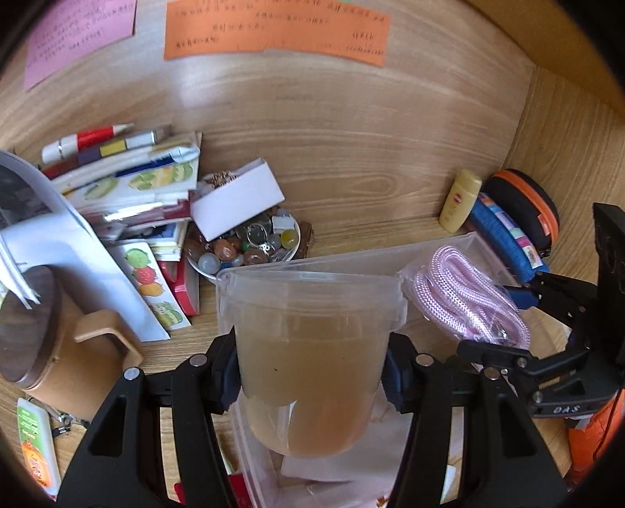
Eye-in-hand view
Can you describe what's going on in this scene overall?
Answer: A black two-fingered gripper is around a translucent plastic tub in a wood-grain space. Around it are a tan mug, pens and papers, a dish of round beads or stones, a bundle of pink and white cord, and a small yellow bottle. Handwritten pink and orange notes are stuck on the wooden panel behind.
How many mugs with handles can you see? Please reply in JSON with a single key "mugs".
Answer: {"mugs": 1}
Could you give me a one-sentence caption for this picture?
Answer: A black robotic gripper holds a clear plastic container above a cluttered wooden surface.
Work out whether the surface at (467,205) or the surface at (166,118) is the more distant one.
Answer: The surface at (467,205)
What distance is the surface at (510,219) from the camera at? No need to be exact.
Answer: 283 millimetres
What distance is the white box at (238,199) from the camera at? No need to be exact.
Answer: 174 millimetres
